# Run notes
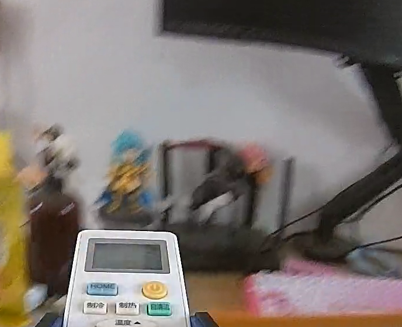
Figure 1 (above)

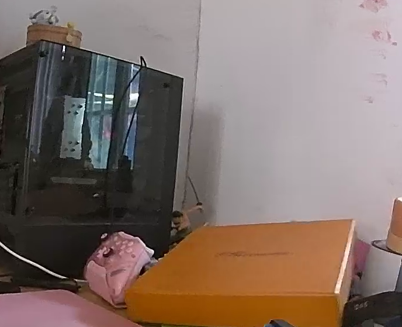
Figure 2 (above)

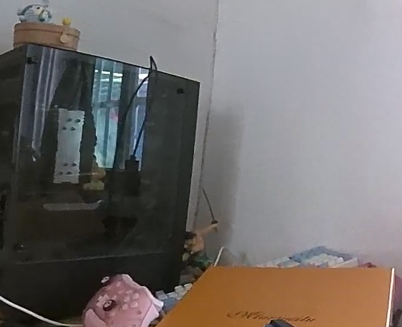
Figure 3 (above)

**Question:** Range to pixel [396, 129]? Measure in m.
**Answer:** 0.796 m

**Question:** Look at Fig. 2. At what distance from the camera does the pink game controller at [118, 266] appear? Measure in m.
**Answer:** 0.634 m

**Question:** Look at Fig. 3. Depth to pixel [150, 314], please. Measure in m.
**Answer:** 0.531 m

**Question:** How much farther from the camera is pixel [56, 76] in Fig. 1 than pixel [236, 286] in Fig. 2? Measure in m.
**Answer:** 0.196 m

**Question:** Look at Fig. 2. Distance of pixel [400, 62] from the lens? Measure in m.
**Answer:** 0.869 m

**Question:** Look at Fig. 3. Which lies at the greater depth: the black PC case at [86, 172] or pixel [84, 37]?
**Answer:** pixel [84, 37]

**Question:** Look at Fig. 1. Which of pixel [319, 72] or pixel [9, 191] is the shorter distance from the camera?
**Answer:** pixel [9, 191]

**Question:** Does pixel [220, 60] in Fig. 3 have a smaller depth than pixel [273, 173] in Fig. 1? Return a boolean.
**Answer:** false

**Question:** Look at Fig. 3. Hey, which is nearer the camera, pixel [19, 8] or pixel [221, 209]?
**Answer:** pixel [19, 8]

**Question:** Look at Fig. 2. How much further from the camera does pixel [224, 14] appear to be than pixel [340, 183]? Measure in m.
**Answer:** 0.261 m

